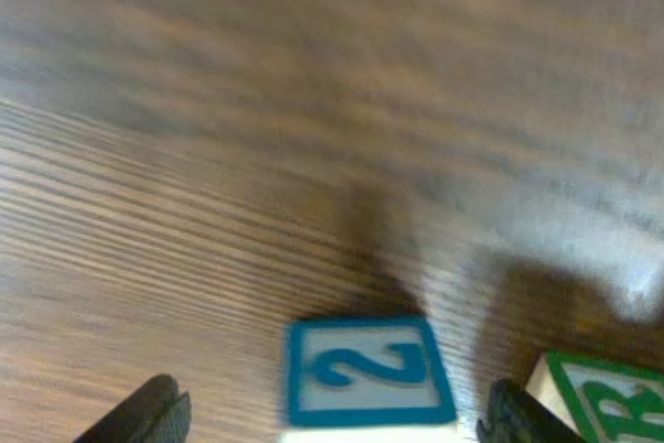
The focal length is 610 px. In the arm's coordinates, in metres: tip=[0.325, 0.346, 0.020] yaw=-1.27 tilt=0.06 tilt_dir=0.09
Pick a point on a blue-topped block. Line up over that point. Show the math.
Blue-topped block: at (366, 378)
Spot straight below the gripper: (328, 360)
Gap right in the image: about 0.006 m
Gap up in the image: about -0.004 m
Image right, in the arm's axes = (cos(yaw), sin(yaw)) = (cos(-1.27), sin(-1.27)) = (0.296, -0.955)
Image up, in the arm's axes = (-sin(yaw), cos(yaw)) = (0.955, 0.296)
Move = gap right * image right + gap up * image up = 0.006 * (0.296, -0.955) + (-0.004) * (0.955, 0.296) = (-0.002, -0.007) m
Target = tip + move = (0.325, 0.346) + (-0.002, -0.007) = (0.323, 0.339) m
Length of the move = sqrt((-0.002)^2 + (-0.007)^2) = 0.007 m
Lined up already (within 0.02 m)? 0.007 < 0.02, so yes
